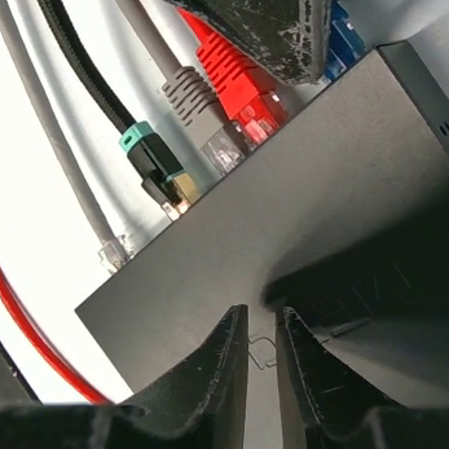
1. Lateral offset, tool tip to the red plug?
My estimate is 0.2 in to the left.
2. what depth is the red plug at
Maybe 5.4 in.
